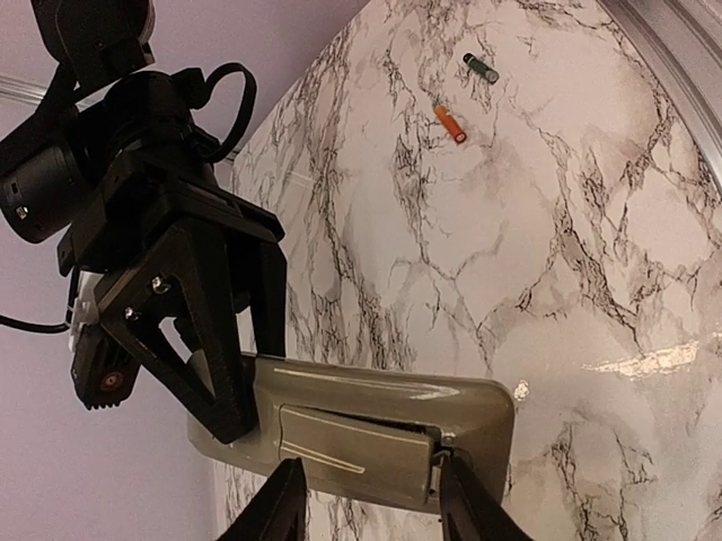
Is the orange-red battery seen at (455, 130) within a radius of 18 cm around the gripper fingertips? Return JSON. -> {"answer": false}
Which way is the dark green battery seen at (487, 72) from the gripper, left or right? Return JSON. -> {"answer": "right"}
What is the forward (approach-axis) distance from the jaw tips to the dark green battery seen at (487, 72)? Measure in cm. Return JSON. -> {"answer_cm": 23.5}
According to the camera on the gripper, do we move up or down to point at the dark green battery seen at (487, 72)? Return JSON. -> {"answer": "up"}
